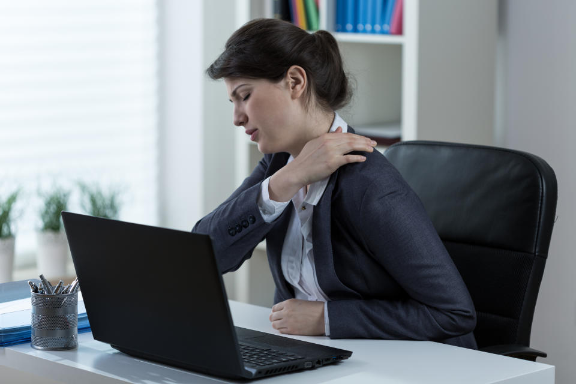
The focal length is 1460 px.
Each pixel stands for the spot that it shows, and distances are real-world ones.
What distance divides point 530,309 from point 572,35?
183cm

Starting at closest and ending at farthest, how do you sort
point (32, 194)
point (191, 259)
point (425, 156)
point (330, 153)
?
1. point (191, 259)
2. point (330, 153)
3. point (425, 156)
4. point (32, 194)

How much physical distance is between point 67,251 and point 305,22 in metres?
1.28

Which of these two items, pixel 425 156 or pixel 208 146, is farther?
pixel 208 146

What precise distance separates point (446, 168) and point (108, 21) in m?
3.21

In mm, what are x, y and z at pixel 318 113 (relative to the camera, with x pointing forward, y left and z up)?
(2909, -60, 156)

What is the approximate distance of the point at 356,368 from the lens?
2.22 m

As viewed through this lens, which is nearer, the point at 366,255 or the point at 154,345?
the point at 154,345

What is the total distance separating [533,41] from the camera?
15.8 feet

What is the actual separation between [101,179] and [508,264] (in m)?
3.34

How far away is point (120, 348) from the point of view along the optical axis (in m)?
2.35

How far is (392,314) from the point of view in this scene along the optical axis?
2.59 m

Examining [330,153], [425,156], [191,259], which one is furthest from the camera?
[425,156]

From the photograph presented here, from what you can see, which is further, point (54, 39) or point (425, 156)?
point (54, 39)

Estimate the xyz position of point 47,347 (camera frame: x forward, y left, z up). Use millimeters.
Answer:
(2393, 394, -255)

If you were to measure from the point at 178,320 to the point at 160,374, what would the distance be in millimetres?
96

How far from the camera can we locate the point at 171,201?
258 inches

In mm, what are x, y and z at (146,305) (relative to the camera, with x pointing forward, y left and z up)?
(2173, 210, -168)

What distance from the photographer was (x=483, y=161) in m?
3.12

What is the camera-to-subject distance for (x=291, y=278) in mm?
2906

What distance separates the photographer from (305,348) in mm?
2315

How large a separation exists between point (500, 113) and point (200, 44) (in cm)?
157

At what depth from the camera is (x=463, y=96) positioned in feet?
15.9
